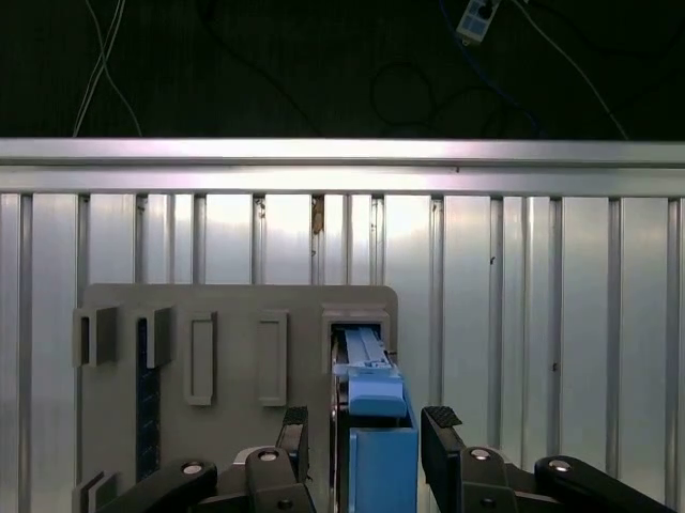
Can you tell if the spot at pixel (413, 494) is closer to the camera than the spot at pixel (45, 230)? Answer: Yes.
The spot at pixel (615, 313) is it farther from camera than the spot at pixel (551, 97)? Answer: No.
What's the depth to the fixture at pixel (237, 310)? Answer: Close to 10.9 inches.
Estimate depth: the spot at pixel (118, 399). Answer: About 10.9 inches from the camera.
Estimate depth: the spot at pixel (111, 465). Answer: It's roughly 10.9 inches from the lens.
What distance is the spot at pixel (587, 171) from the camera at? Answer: Somewhere near 11.1 inches.
